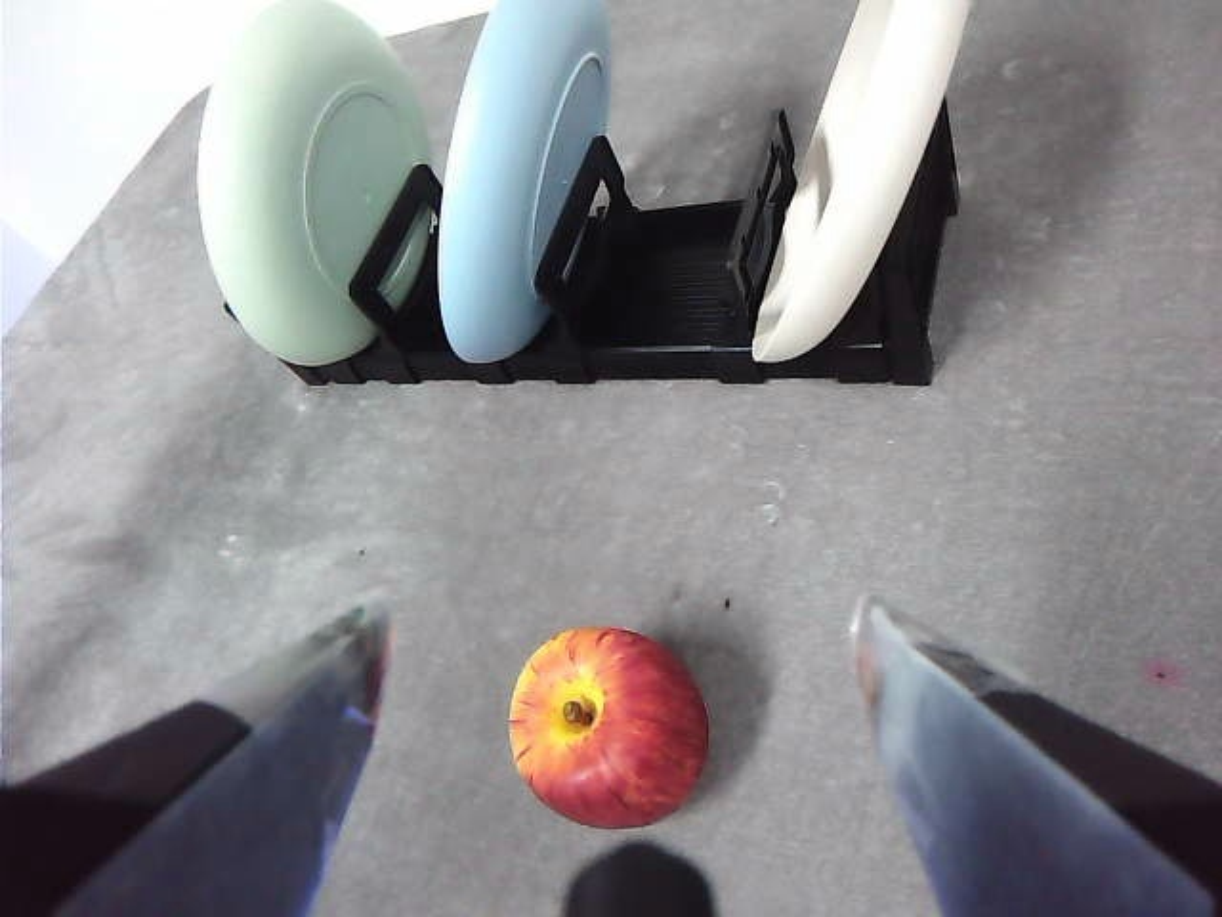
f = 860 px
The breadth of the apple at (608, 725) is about 0.072 meters.
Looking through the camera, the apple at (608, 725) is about 0.294 meters away.
